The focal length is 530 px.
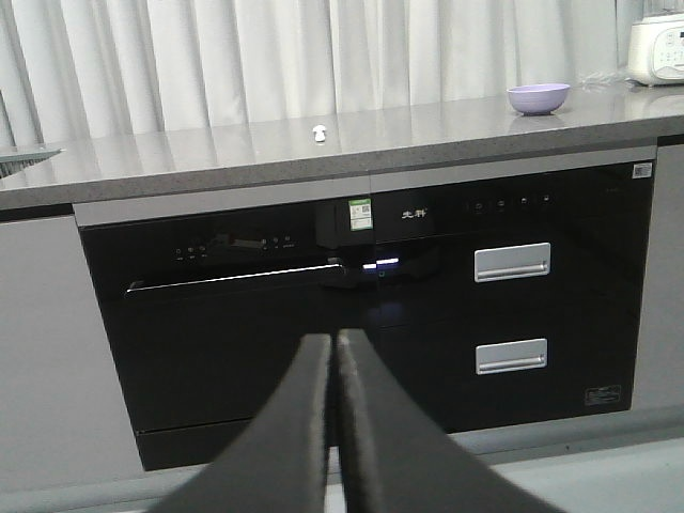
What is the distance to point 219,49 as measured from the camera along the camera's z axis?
155.0cm

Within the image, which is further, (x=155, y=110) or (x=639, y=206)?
(x=155, y=110)

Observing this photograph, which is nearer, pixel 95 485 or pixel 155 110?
pixel 95 485

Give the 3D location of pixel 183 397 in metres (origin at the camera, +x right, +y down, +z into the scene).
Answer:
(-0.326, 0.361, 1.189)

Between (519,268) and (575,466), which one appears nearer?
(519,268)

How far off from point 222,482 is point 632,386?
1460 millimetres

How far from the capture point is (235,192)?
1050mm

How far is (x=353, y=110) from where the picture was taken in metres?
1.627

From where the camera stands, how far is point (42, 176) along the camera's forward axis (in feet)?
3.634

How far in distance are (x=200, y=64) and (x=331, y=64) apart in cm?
38.8

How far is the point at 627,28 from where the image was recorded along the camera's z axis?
1.578 metres

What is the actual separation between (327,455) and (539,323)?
123.0 cm

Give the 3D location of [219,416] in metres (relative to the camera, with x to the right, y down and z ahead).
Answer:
(-0.251, 0.414, 1.217)

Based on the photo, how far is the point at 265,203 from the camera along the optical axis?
3.489 ft

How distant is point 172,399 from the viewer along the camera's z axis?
118.9 centimetres

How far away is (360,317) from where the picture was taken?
1165 mm

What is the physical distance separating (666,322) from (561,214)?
1.272 ft

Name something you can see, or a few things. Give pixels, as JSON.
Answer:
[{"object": "spoon", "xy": [319, 131]}]
